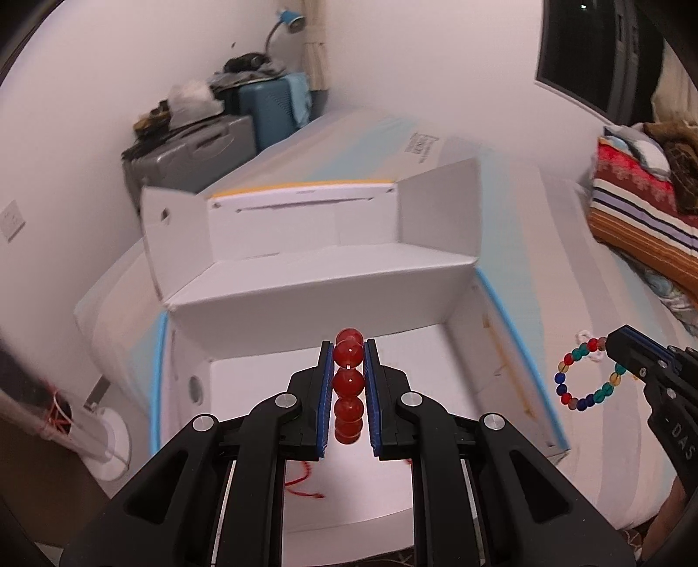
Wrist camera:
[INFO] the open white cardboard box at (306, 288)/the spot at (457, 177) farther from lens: the spot at (457, 177)
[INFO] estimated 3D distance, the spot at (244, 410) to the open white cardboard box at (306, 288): 6.6 inches
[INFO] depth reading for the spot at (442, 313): 13.5 inches
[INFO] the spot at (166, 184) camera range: 22.9 inches
